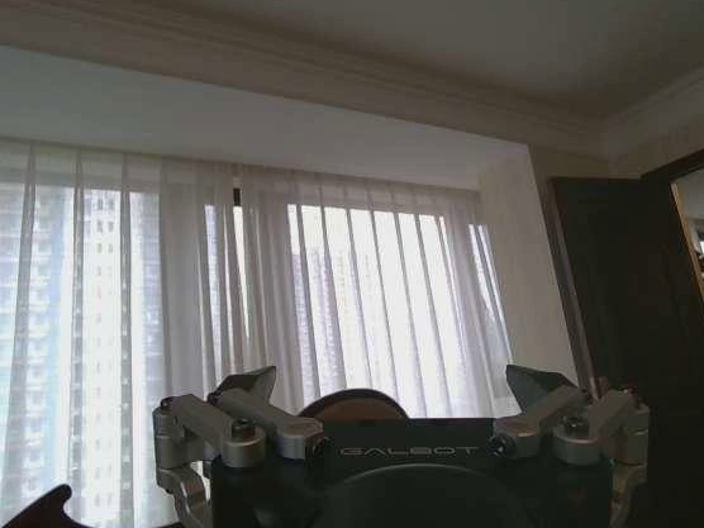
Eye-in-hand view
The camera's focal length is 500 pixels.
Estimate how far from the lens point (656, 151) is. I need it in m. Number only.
2.702
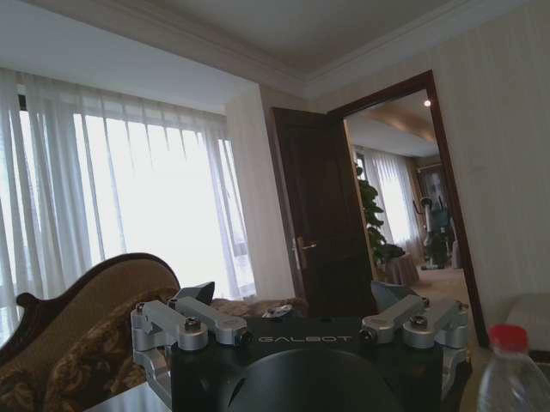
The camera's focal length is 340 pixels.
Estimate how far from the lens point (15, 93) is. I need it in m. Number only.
2.153
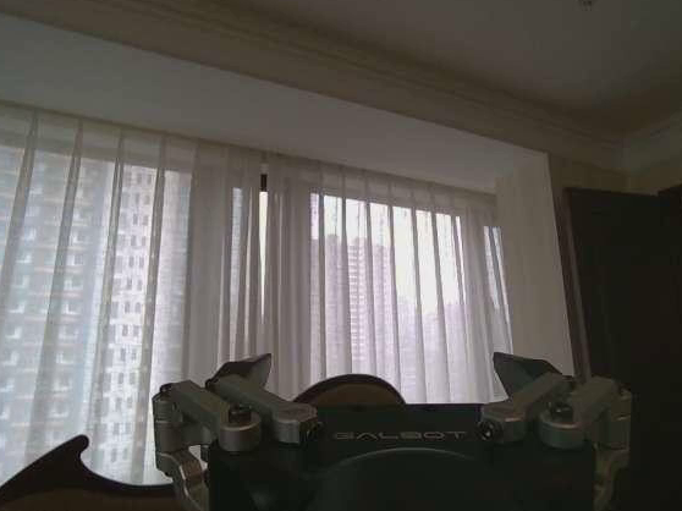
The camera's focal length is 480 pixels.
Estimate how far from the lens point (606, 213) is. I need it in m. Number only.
2.440
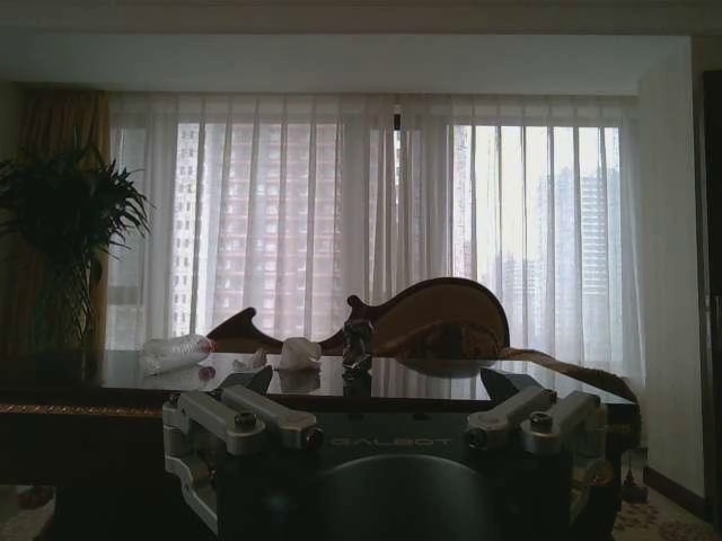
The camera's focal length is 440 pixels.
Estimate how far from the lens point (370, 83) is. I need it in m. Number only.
2.703
